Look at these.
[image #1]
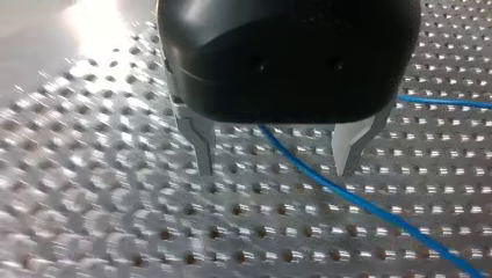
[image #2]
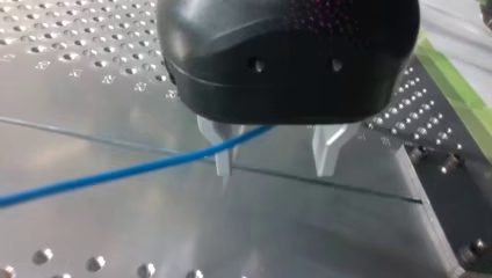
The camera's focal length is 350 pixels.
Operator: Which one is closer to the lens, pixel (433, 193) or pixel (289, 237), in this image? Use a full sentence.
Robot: Of pixel (433, 193) and pixel (289, 237), nearest the camera position is pixel (289, 237).
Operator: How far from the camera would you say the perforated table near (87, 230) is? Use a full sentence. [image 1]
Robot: The camera is separated from the perforated table near (87, 230) by 199 millimetres.
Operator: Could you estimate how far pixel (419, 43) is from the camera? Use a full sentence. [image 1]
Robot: From where the picture was taken, pixel (419, 43) is about 315 millimetres away.
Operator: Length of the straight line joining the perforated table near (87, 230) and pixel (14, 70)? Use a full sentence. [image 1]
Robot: From the perforated table near (87, 230) to pixel (14, 70) it is 136 millimetres.
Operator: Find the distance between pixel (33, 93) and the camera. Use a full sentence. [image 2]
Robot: Measured from the camera, pixel (33, 93) is 201 millimetres away.
